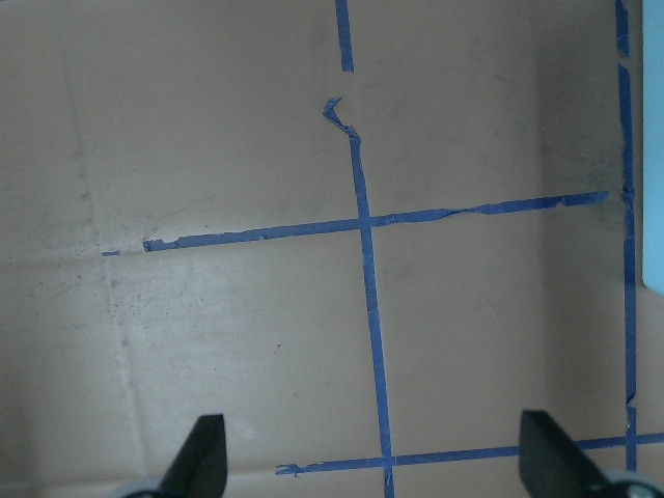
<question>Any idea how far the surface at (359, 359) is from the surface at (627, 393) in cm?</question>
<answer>26.1cm</answer>
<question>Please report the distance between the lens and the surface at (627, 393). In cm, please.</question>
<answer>46.3cm</answer>
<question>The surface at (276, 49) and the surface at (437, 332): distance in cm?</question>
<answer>29.8cm</answer>
